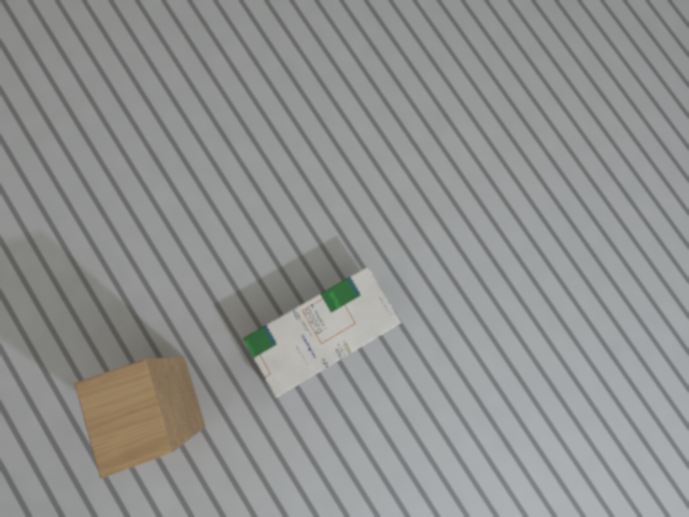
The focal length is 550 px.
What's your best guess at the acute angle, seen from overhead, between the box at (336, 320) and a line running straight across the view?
30 deg.
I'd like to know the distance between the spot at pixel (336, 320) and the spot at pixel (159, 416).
12.9 centimetres.
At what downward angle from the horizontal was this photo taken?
79 deg.
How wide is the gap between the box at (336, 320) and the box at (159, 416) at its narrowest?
4.5 centimetres.
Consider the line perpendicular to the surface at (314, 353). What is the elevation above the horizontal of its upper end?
90 deg.
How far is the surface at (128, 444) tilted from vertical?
90 deg.
